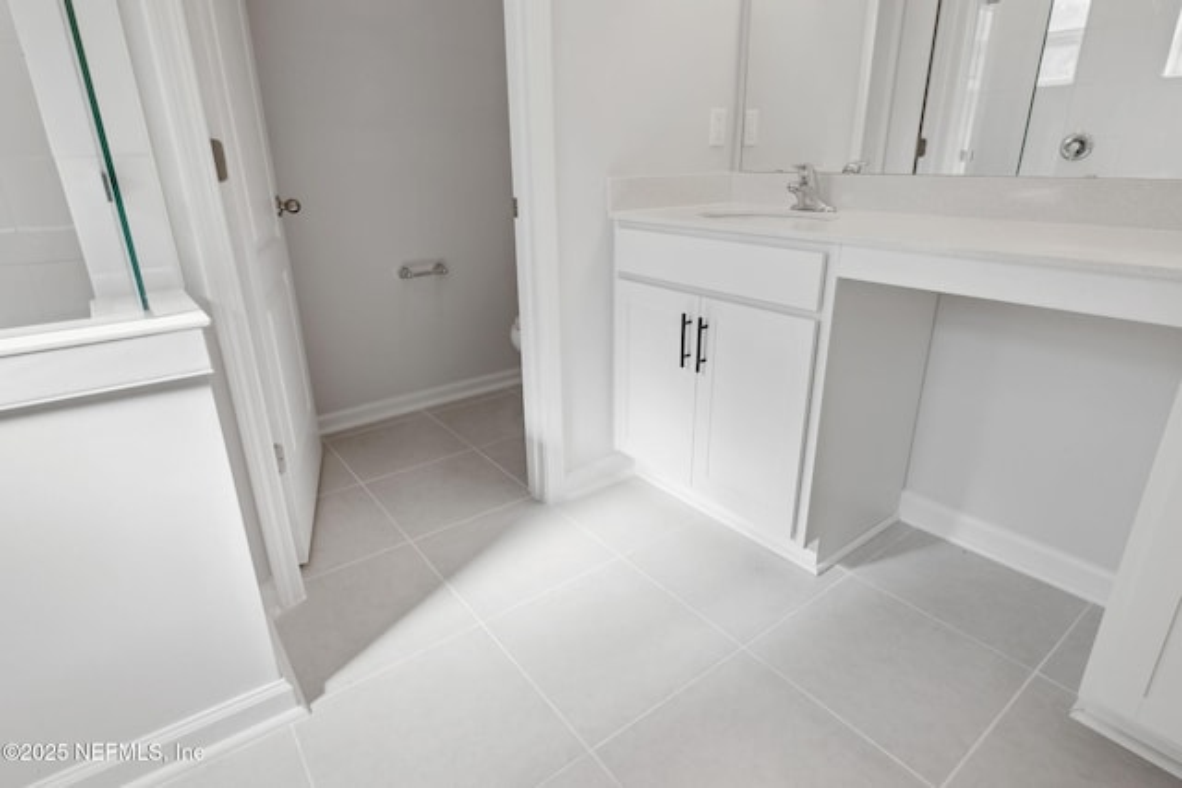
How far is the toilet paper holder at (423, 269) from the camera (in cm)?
276.8
